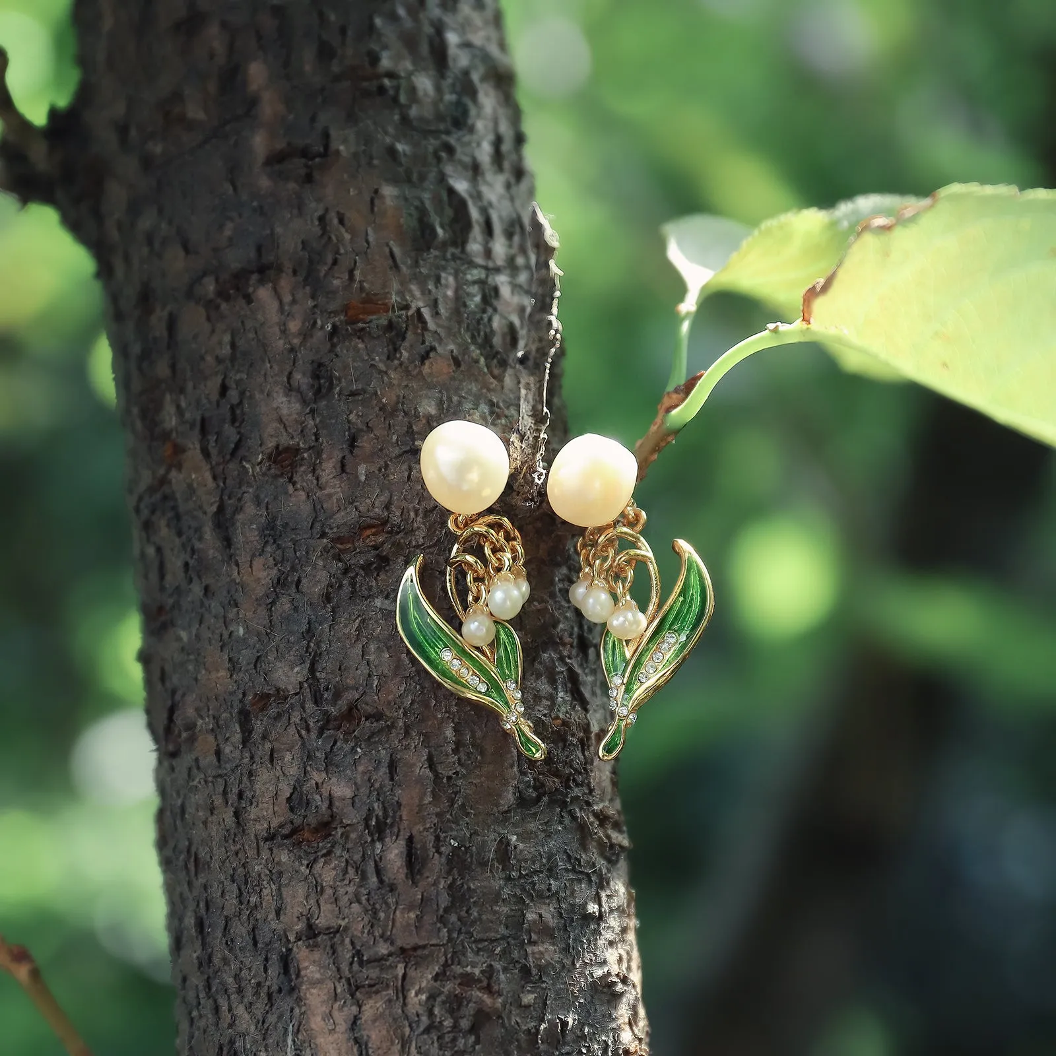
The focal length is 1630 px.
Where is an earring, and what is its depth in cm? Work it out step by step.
Location: (485, 577)
Edge pixels: (457, 422), (523, 754)
Apparent size = √((523 − 457)² + (754 − 422)²) = 338 px
True size ≈ 3.9 cm
Distance = focal length × true size / apparent size = 1630 × 3.9 / 338 = 18.8 cm
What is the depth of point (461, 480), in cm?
18.3
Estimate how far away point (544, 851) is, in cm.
18.8
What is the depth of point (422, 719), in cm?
18.8
